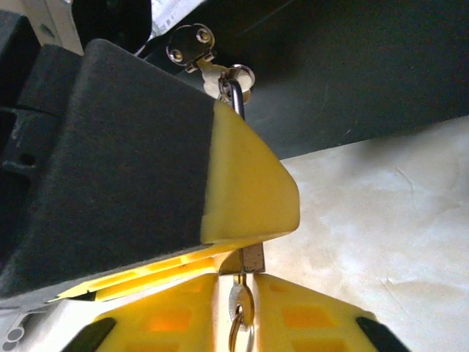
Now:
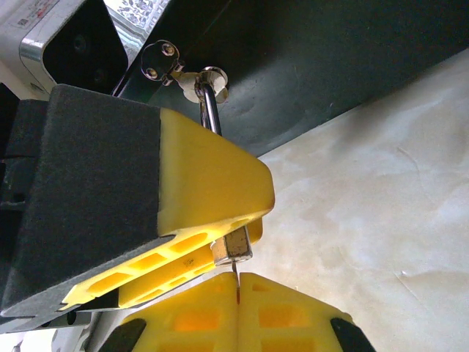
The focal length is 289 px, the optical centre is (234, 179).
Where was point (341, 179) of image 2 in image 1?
[338, 188]
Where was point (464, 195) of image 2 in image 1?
[452, 217]
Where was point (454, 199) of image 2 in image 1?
[443, 220]
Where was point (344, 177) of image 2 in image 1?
[340, 186]
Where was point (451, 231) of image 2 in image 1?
[438, 247]
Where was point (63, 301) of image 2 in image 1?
moved
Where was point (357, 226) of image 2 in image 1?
[348, 232]
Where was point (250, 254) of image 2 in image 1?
moved
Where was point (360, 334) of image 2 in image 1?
on the gripper
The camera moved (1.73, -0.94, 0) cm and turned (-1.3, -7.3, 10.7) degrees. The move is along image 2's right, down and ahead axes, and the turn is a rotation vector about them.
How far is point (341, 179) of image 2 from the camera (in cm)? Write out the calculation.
Same point in image 1: (338, 188)
Lens distortion: small
Without the rotation = (338, 188) rotated by (1.3, 7.3, -10.7) degrees = (381, 158)
Parallax in x = 381 - 341 = 40 px
Pixels from centre = 381 - 234 = 147 px
Depth = (focal length * move right - pixels from centre * move ahead) / parallax = (289 * 1.73 - 147 * 0) / 40 = (499.97 - 0) / 40 = 499.97 / 40 = 12.5 cm
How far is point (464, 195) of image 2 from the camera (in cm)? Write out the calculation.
Same point in image 1: (452, 217)
Lens distortion: small
Without the rotation = (452, 217) rotated by (1.3, 7.3, -10.7) degrees = (519, 165)
Parallax in x = 519 - 464 = 55 px
Pixels from centre = 519 - 234 = 285 px
Depth = (focal length * move right - pixels from centre * move ahead) / parallax = (289 * 1.73 - 285 * 0) / 55 = (499.97 - 0) / 55 = 499.97 / 55 = 9.1 cm
